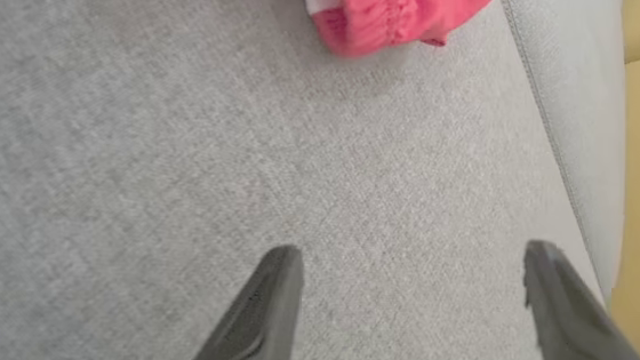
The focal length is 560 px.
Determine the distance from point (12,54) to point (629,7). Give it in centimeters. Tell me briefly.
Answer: roughly 216.9 cm
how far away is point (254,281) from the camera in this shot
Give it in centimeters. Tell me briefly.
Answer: About 9.5 cm.
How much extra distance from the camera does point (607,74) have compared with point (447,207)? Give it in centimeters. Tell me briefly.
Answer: About 59.9 cm.
